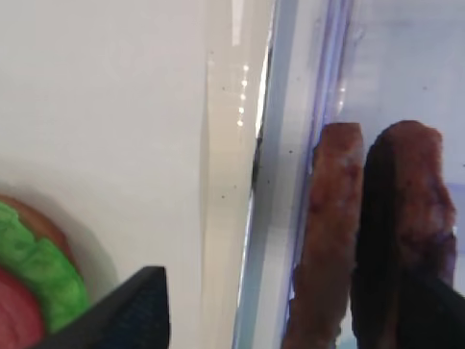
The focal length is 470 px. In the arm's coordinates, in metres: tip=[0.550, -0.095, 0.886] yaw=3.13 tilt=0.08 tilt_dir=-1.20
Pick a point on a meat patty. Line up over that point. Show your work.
Meat patty: at (323, 273)
Where the gripper would land: (288, 190)
Offset right in the picture ≈ 0.011 m
Offset up in the picture ≈ 0.003 m
Picture right, in the arm's axes = (cos(yaw), sin(yaw)) = (cos(3.13), sin(3.13)) = (-1.000, 0.012)
Picture up, in the arm's axes = (-sin(yaw), cos(yaw)) = (-0.012, -1.000)
Move = offset right × picture right + offset up × picture up = 0.011 × (-1.000, 0.012) + 0.003 × (-0.012, -1.000) = (-0.011, -0.003) m
New position = tip + move = (0.550, -0.095) + (-0.011, -0.003) = (0.539, -0.098) m
Length of the move = √((-0.011)² + (-0.003)²) = 0.011 m
Lined up before the move (within 0.02 m)? 0.011 < 0.02, so yes
